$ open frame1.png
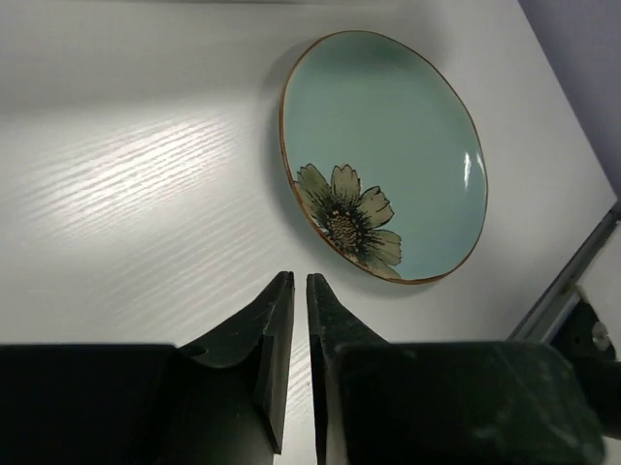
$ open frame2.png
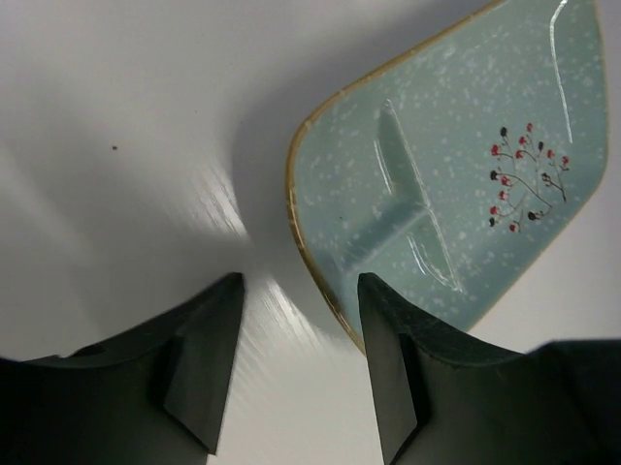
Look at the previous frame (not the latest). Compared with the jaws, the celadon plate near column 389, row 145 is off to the right.
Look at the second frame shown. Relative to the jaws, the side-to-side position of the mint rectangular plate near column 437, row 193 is 0.07 metres right.
